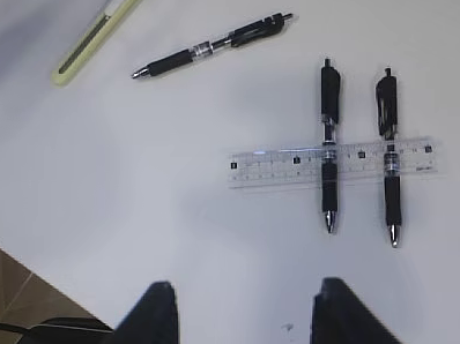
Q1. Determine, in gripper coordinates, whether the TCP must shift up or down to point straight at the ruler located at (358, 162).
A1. To aim directly at the ruler located at (358, 162), the end effector must shift, in its own frame, down.

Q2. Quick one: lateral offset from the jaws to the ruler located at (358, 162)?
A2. For the fingers to line up with the ruler located at (358, 162), the hand should shift 9.8cm to the right.

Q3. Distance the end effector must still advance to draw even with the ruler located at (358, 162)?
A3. For the fingertips to be even with the ruler located at (358, 162), the arm must advance 30.4cm.

